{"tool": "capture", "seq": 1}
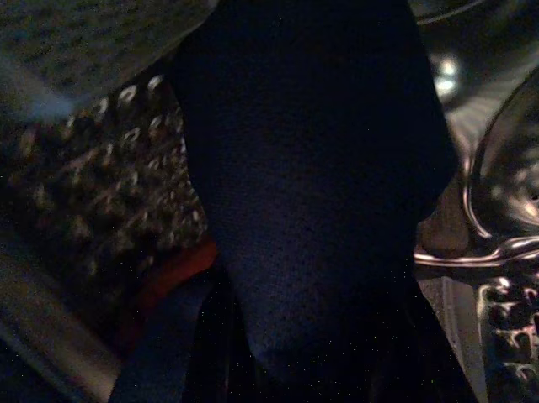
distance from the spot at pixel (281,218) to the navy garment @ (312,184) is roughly 0.9 cm
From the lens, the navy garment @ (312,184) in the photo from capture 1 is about 6.6 cm away.
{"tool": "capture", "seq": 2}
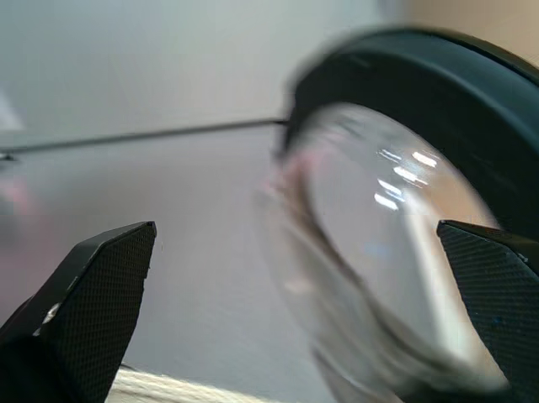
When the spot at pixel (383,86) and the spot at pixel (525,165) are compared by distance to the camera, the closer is the spot at pixel (525,165).
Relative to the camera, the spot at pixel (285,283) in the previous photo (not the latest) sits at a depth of 6.8 cm.
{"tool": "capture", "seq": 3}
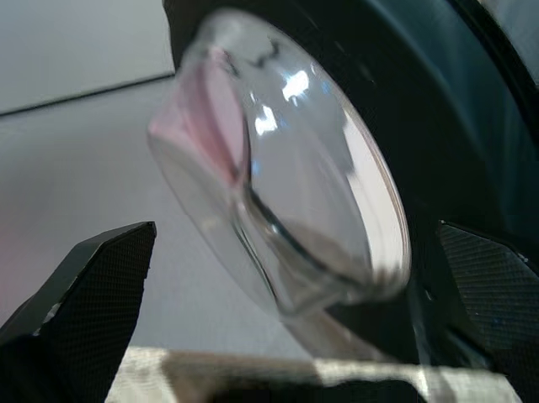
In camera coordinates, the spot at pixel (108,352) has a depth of 7.7 cm.
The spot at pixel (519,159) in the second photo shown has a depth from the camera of 15.7 cm.
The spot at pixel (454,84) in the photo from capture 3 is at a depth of 12.5 cm.
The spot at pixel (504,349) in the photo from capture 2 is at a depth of 7.7 cm.
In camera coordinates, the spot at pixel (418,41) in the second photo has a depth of 19.4 cm.
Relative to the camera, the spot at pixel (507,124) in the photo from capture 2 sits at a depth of 15.8 cm.
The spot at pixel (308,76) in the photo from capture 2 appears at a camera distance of 29.9 cm.
